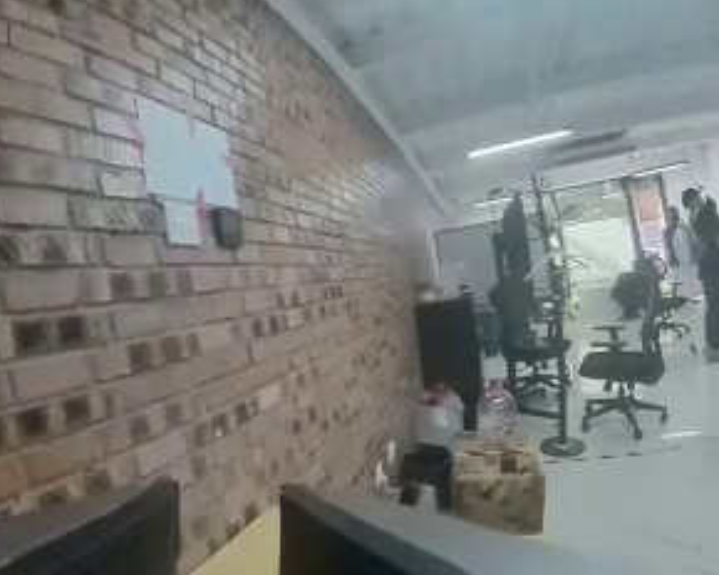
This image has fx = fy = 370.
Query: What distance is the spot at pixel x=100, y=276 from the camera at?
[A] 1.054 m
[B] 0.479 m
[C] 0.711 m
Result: [B] 0.479 m
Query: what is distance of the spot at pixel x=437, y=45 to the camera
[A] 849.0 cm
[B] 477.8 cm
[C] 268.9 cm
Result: [C] 268.9 cm
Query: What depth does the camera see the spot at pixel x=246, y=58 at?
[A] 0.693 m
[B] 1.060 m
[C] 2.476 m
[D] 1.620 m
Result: [B] 1.060 m
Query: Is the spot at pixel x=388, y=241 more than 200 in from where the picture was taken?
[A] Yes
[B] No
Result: [B] No
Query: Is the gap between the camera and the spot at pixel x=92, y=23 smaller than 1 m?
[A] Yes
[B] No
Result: [A] Yes
